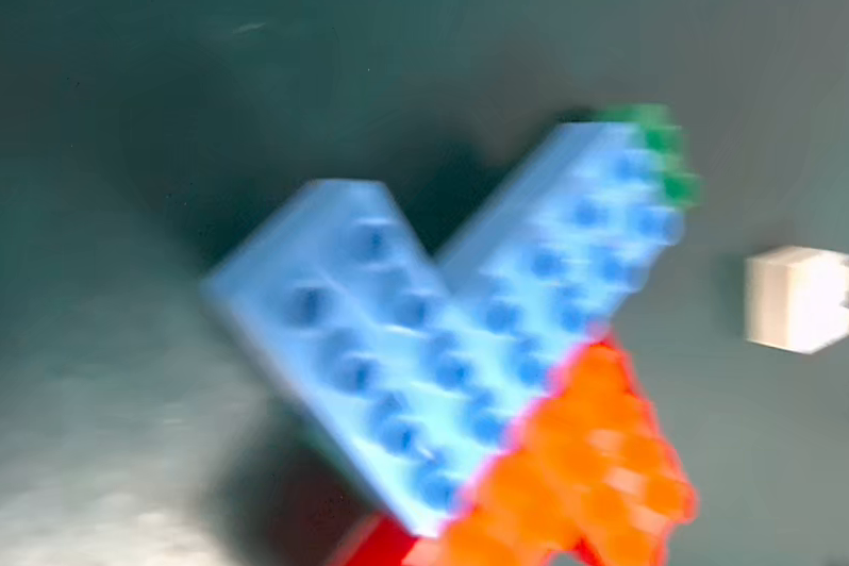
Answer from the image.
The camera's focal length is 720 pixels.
Q1. The blue brick at (x=332, y=294) length?
Options: 0.06 m | 0.02 m | 0.03 m | 0.01 m
A1. 0.06 m

Q2. Determine the physical width of the blue brick at (x=332, y=294).
Options: 0.08 m | 0.03 m | 0.05 m
A2. 0.03 m

Q3. Which of these is closer to the viewer: the blue brick at (x=332, y=294) or the small white brick at (x=800, y=281)?
Options: the small white brick | the blue brick
A3. the blue brick

